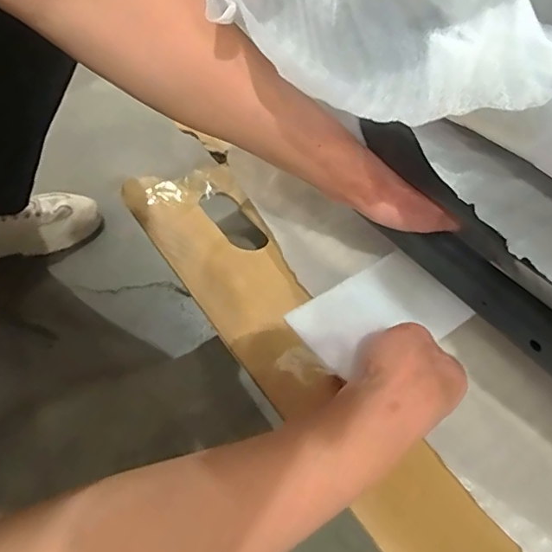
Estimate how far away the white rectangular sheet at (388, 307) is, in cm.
36.0
